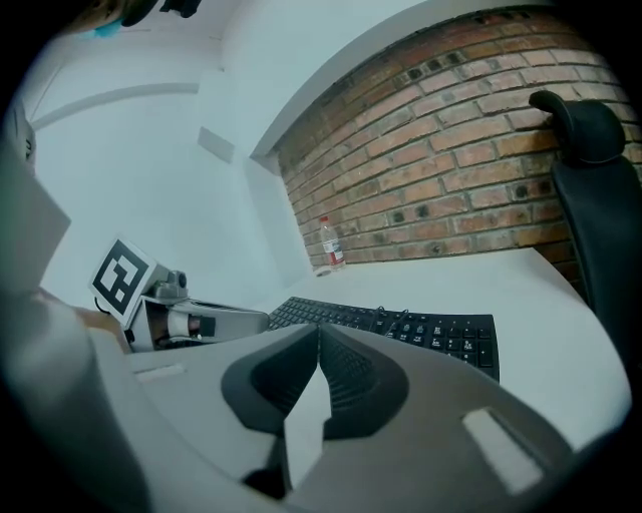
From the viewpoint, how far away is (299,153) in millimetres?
637

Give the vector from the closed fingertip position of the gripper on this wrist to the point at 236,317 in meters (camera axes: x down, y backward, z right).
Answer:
(0.008, -0.018, -0.072)

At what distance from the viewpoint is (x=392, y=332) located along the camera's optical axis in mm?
186

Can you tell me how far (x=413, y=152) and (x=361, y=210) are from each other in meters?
0.26

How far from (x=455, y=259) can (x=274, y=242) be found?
2.356ft

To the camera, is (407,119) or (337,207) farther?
(337,207)

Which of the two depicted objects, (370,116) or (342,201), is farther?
(342,201)

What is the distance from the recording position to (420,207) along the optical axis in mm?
395

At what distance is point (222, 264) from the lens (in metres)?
0.65

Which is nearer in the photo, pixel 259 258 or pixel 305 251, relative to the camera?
pixel 259 258

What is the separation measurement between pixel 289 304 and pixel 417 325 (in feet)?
1.01

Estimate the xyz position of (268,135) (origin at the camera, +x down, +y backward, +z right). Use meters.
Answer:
(-0.514, -0.561, -0.236)

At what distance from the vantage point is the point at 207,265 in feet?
2.00

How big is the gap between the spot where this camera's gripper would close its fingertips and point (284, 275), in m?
0.66

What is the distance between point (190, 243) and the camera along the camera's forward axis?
22.40 inches

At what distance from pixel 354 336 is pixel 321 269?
64.0 centimetres

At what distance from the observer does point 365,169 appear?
0.47 meters

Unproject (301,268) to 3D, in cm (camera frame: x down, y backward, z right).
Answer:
(8.8, -79.9, -10.7)

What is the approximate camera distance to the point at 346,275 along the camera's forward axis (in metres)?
0.54

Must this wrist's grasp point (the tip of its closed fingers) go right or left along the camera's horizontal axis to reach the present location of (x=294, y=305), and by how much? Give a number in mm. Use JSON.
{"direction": "left", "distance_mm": 62}

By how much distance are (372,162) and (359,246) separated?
30.9 centimetres

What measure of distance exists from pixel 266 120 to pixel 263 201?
367 mm

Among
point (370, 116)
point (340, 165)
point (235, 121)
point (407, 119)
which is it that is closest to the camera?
point (407, 119)

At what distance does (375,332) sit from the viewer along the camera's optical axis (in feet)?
0.65

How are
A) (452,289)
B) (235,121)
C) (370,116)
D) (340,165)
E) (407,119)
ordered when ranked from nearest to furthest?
1. (452,289)
2. (407,119)
3. (370,116)
4. (340,165)
5. (235,121)

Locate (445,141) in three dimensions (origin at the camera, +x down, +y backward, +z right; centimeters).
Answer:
(-29.3, -28.4, 33.1)

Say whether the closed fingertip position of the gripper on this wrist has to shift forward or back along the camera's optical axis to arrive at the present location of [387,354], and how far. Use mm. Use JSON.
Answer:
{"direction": "back", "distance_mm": 43}
